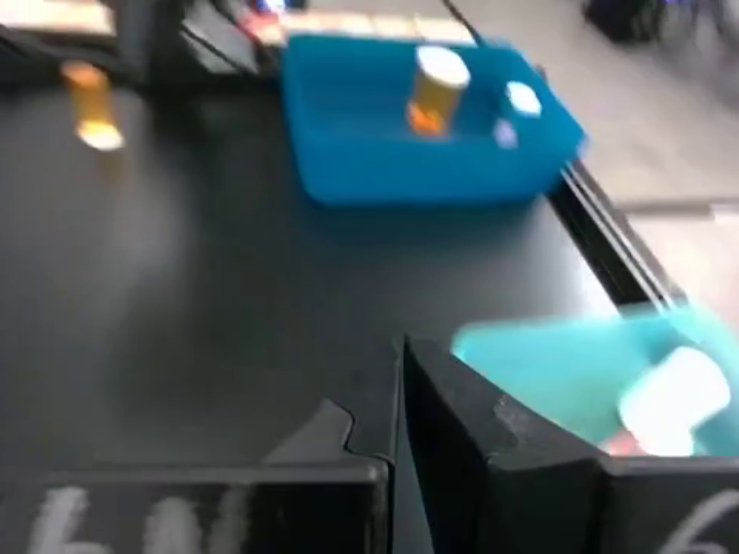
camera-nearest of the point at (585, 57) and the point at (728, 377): The point at (728, 377)
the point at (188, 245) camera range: 36.7 centimetres
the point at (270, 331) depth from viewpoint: 33.2 centimetres
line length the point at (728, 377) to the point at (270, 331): 29.3 centimetres
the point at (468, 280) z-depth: 39.4 centimetres
